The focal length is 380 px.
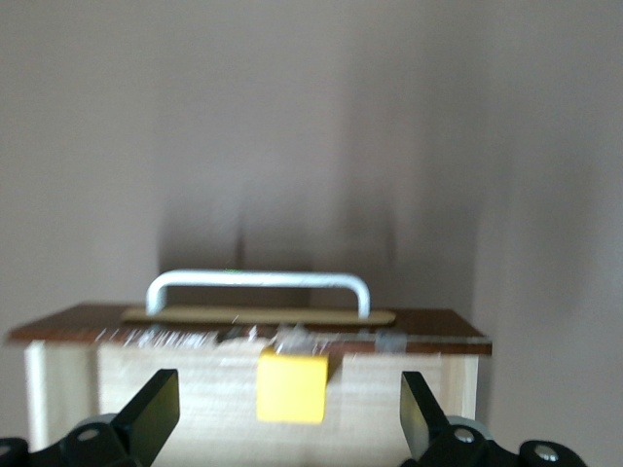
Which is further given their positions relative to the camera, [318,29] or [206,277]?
[318,29]

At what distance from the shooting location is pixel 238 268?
433 millimetres

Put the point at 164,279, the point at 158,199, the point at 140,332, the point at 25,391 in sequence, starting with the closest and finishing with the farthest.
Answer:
the point at 140,332, the point at 164,279, the point at 158,199, the point at 25,391

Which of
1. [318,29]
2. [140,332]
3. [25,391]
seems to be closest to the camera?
[140,332]

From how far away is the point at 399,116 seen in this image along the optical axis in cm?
40.7

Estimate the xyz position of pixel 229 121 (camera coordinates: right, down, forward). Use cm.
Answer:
(-9.3, -12.8, 41.2)

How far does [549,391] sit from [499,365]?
0.07 meters

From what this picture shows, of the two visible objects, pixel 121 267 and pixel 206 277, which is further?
pixel 121 267

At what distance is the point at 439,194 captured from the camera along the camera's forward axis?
0.42 metres

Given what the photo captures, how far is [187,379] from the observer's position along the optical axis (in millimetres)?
327

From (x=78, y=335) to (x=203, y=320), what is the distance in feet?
0.27

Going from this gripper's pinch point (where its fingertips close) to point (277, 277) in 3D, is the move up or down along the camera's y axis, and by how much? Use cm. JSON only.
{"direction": "up", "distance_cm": 3.2}

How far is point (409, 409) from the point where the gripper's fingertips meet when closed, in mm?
54

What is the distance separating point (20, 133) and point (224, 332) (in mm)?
363

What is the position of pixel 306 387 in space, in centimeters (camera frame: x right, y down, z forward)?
(-0.6, 10.9, 27.3)

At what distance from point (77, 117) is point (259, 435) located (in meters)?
0.39

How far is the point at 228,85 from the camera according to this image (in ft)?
1.33

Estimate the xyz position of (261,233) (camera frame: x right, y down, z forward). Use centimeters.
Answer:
(-6.0, -0.4, 42.8)

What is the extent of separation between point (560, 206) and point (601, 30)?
0.604 ft

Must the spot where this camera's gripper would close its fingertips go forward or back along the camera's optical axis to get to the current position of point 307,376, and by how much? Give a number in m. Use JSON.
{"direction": "forward", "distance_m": 0.108}

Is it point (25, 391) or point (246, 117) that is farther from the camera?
point (25, 391)

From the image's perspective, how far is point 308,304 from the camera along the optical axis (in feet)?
1.43

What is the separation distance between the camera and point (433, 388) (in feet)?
1.06

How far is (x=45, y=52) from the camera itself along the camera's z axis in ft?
1.34

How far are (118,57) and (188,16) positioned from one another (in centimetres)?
8.9

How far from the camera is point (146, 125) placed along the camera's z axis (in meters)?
0.41

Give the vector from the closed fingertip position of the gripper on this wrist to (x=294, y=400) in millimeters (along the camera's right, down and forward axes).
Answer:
(-4, 57, 110)
